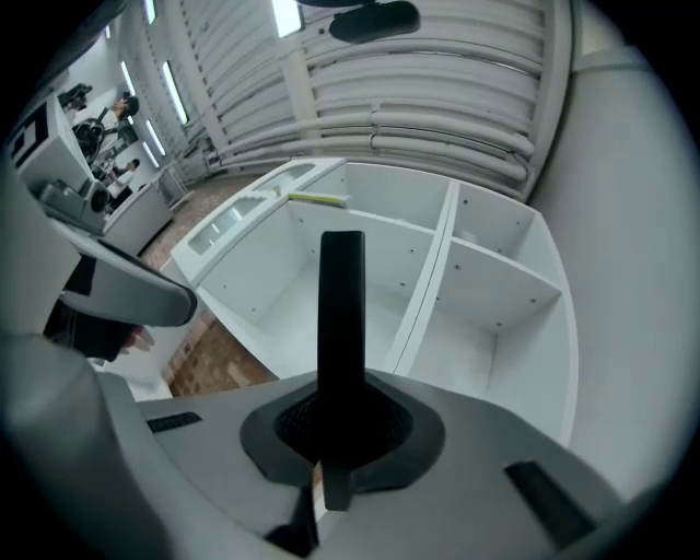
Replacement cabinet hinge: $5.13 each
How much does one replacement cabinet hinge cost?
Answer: $5.13
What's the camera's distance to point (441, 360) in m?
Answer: 0.367
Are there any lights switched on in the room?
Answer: Yes, several long lights are glowing.
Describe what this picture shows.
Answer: A wide fisheye view over a grey and black gripper shows an open, mostly empty white cabinet with compartments, in a room with white ribbed surfaces, pipes, bright lights and people working in the background.
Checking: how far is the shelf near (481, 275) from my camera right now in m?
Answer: 0.276
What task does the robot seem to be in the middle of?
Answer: Possibly working at a white cabinet
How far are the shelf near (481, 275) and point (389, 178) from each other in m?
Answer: 0.441
